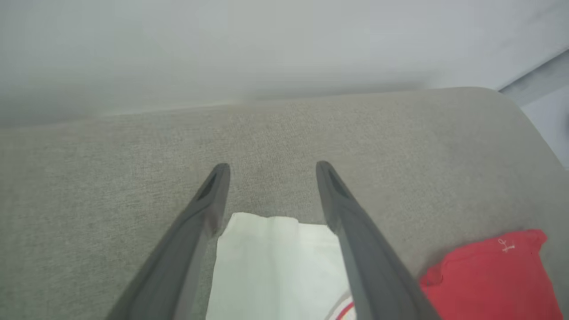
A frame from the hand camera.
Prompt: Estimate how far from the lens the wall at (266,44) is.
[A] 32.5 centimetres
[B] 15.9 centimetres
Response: A

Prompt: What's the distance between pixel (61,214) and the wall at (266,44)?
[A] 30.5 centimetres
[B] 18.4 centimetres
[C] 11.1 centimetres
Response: A

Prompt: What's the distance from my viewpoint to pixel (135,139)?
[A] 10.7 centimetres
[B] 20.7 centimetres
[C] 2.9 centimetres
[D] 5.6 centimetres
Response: B

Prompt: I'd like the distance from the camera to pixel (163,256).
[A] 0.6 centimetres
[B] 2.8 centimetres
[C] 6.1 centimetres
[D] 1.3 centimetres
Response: C

